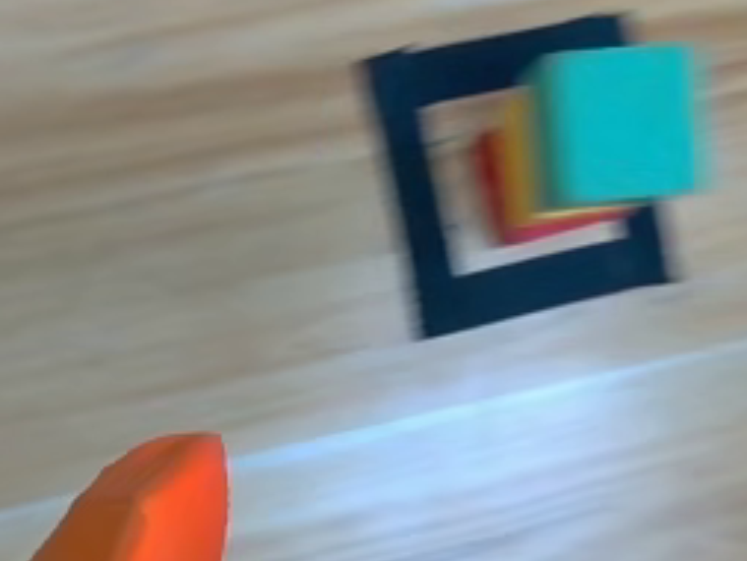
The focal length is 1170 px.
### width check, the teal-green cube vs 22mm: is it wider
Yep

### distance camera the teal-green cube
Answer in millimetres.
Approximately 341mm

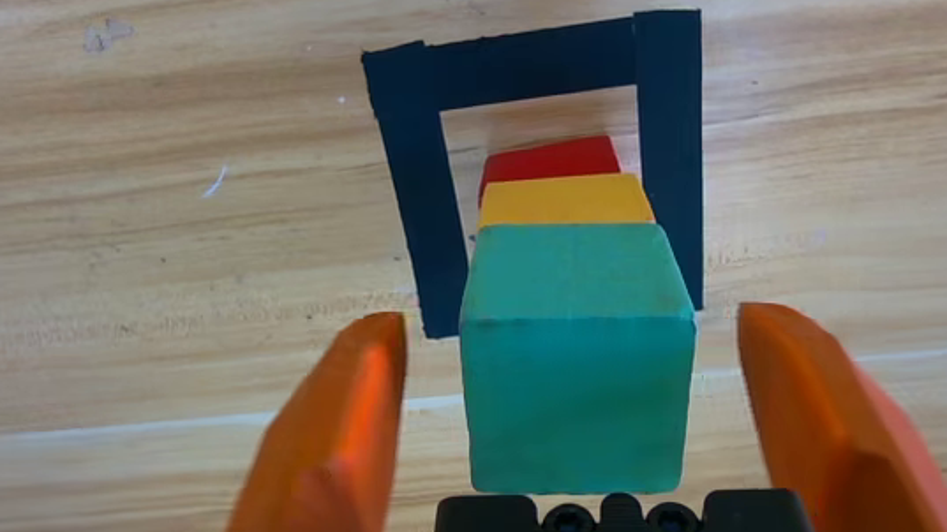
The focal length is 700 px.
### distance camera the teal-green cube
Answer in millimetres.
Approximately 116mm

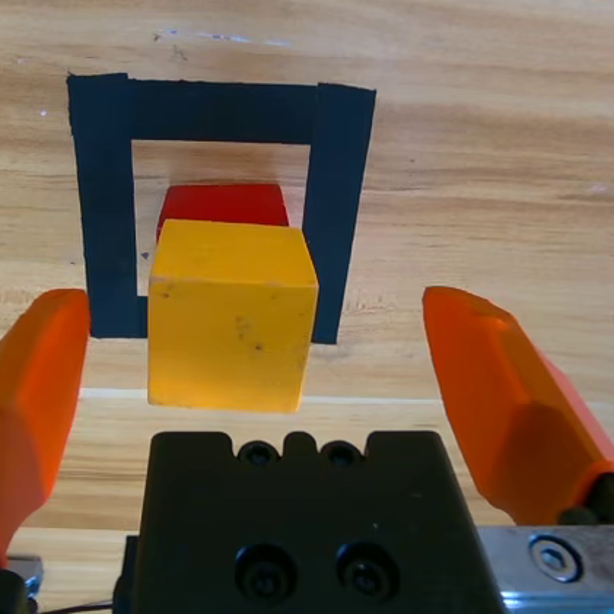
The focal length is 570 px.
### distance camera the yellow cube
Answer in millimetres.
Approximately 135mm

